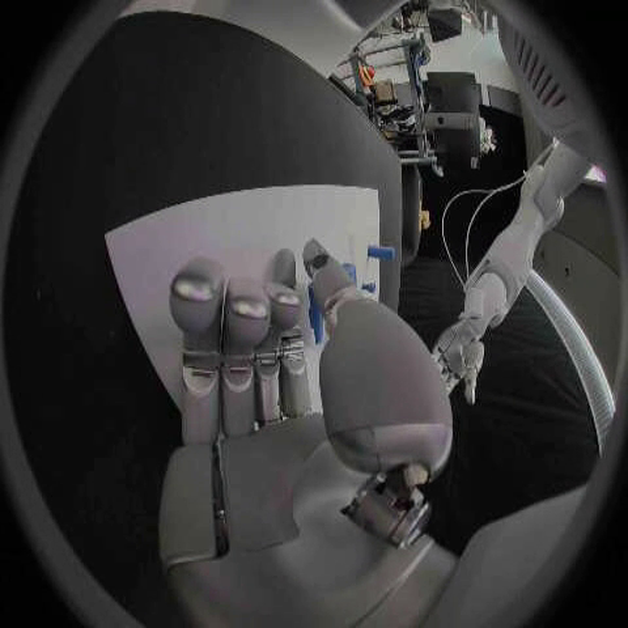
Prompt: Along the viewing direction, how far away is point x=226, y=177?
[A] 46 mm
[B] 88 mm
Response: B

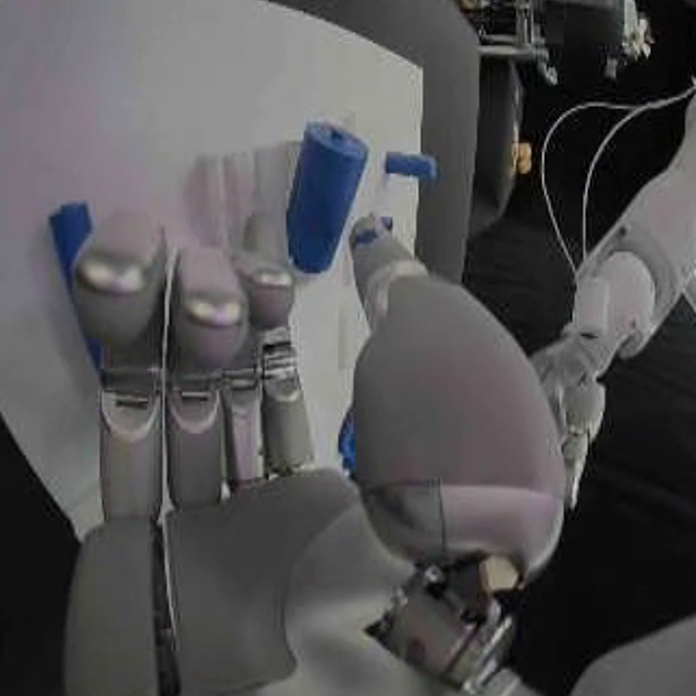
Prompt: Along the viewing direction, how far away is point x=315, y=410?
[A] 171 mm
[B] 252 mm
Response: B

